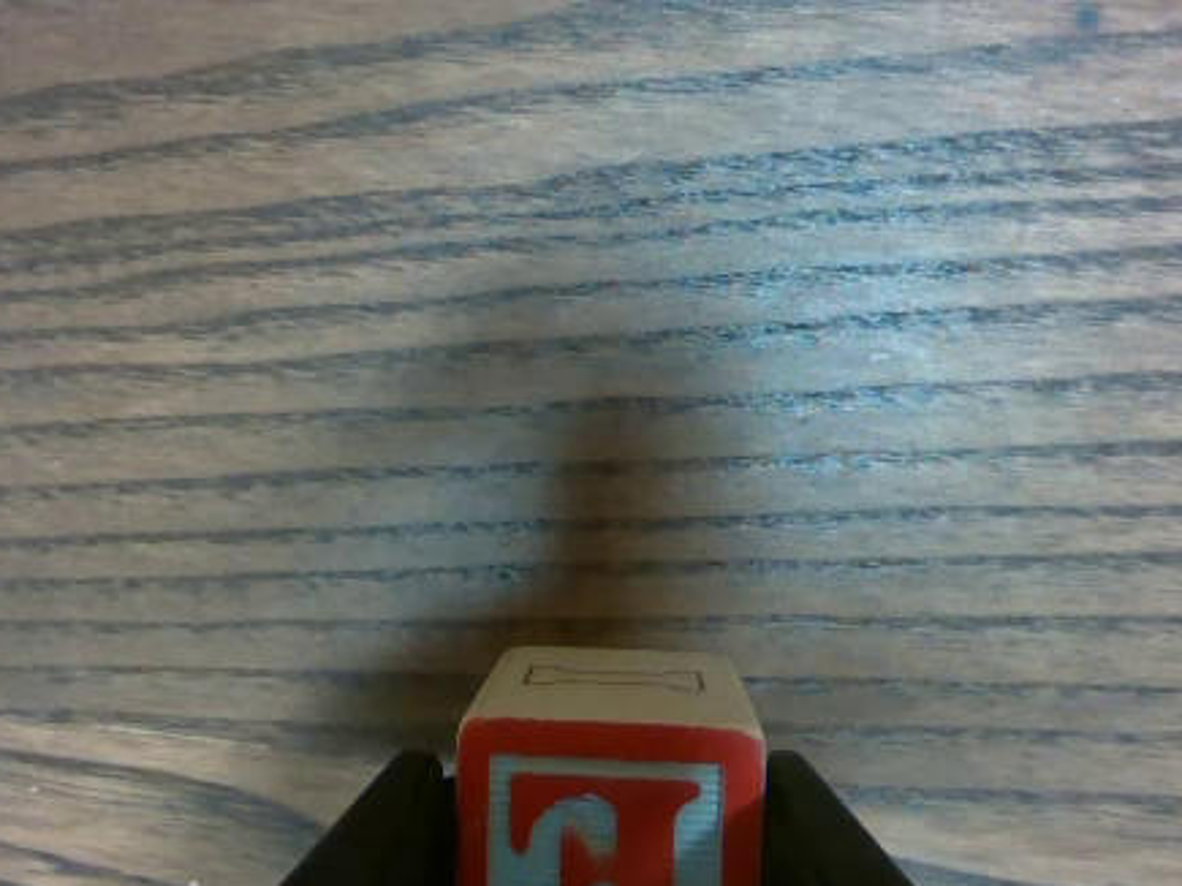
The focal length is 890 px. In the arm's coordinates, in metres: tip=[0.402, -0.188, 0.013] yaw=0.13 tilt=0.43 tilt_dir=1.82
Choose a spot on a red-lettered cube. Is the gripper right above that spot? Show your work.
Red-lettered cube: at (610, 813)
Where the gripper would land: (570, 803)
Gap right in the picture: about 0.005 m
Gap up in the picture: about 0.005 m
Picture right, in the arm's axes = (cos(yaw), sin(yaw)) = (cos(0.13), sin(0.13)) = (0.992, 0.130)
Picture up, in the arm's axes = (-sin(yaw), cos(yaw)) = (-0.130, 0.992)
Move = gap right * picture right + gap up * picture up = 0.005 * (0.992, 0.130) + 0.005 * (-0.130, 0.992) = (0.004, 0.006) m
New position = tip + move = (0.402, -0.188) + (0.004, 0.006) = (0.406, -0.182) m
Length of the move = sqrt(0.004^2 + 0.006^2) = 0.007 m
Lined up (within 0.02 m)? 0.007 < 0.02, so yes
